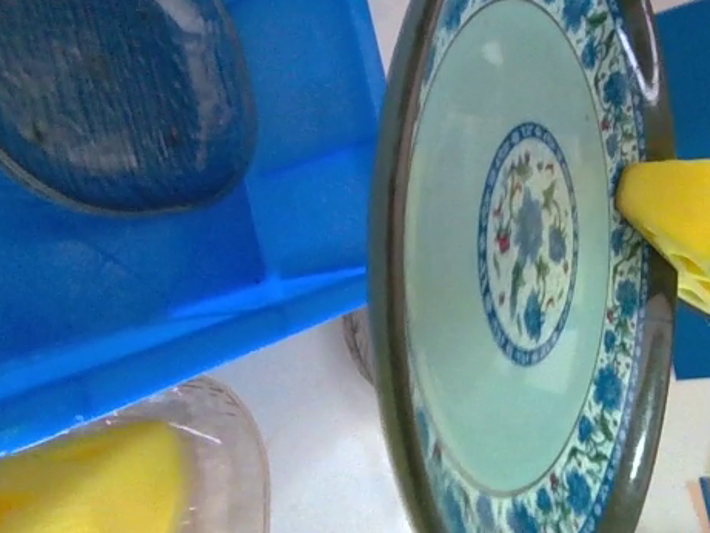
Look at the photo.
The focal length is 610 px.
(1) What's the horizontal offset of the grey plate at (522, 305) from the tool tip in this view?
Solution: Right: 1.9 cm
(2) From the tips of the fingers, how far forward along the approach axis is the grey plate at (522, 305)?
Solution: 5.5 cm
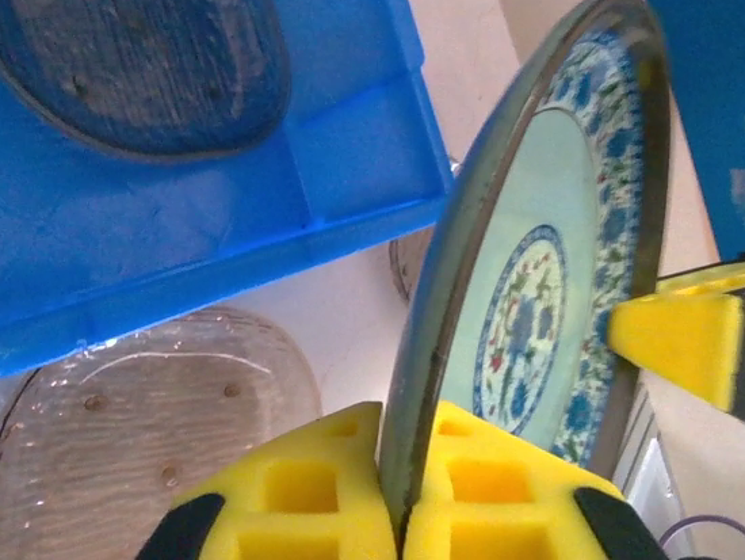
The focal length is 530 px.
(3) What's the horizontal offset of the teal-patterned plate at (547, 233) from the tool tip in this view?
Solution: Right: 3.8 cm
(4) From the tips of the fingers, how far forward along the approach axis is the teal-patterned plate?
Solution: 5.4 cm
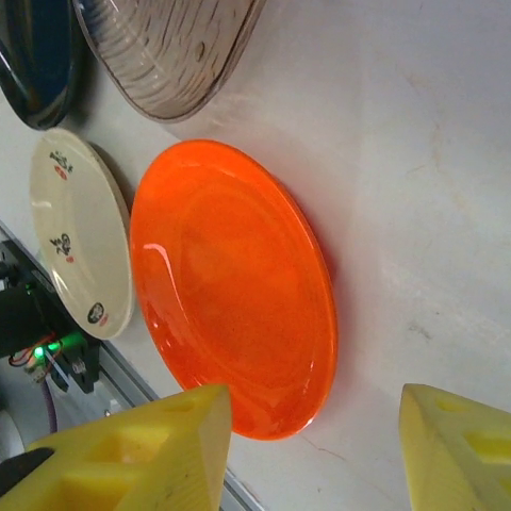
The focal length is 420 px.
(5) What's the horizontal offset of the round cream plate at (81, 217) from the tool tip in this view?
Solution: Left: 18.0 cm
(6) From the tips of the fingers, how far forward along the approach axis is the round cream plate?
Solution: 23.0 cm
